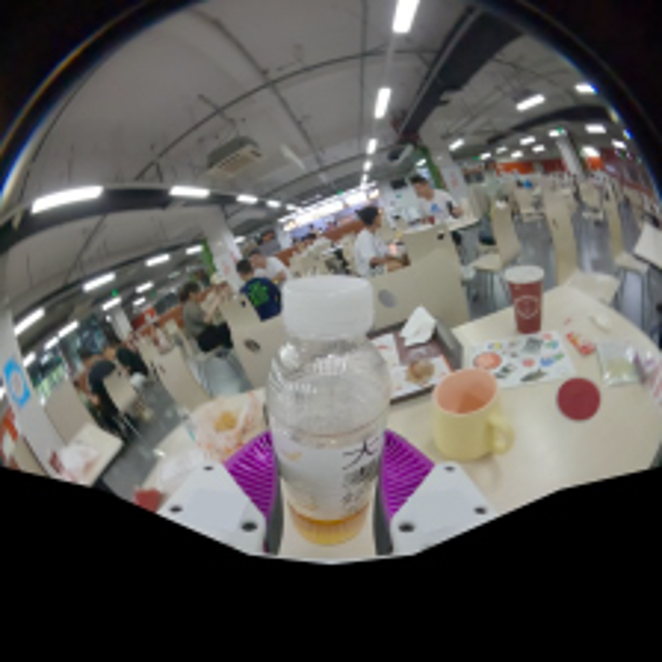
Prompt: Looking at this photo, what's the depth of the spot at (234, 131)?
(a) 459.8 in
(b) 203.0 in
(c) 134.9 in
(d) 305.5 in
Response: c

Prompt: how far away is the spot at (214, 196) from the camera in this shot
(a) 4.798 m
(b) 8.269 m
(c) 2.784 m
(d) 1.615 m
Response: a

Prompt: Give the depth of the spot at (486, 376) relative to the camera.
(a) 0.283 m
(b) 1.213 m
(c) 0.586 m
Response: a

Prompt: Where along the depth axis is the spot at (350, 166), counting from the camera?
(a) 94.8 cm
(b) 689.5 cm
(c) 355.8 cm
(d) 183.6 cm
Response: b

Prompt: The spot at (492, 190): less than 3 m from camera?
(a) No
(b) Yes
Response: a

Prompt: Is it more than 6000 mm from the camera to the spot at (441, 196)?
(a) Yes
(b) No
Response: b

